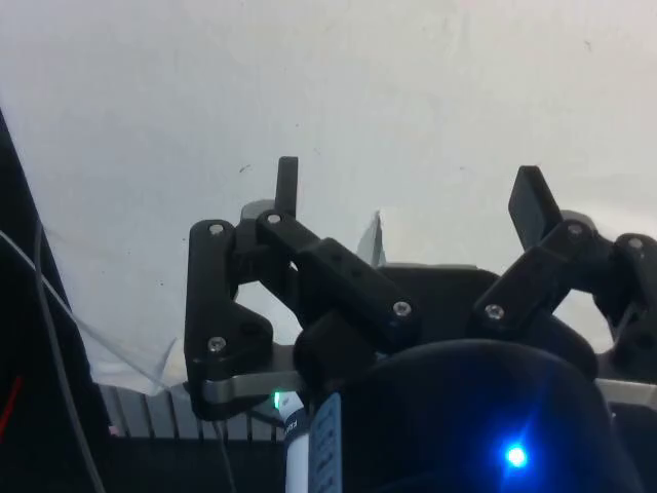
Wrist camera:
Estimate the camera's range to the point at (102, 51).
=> 55.2cm
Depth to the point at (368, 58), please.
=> 55.6cm
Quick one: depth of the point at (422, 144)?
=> 62.3cm
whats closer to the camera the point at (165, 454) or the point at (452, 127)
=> the point at (452, 127)
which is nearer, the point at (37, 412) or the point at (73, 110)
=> the point at (73, 110)
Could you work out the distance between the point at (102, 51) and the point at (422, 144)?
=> 30.8cm
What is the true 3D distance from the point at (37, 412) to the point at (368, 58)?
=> 83.3cm
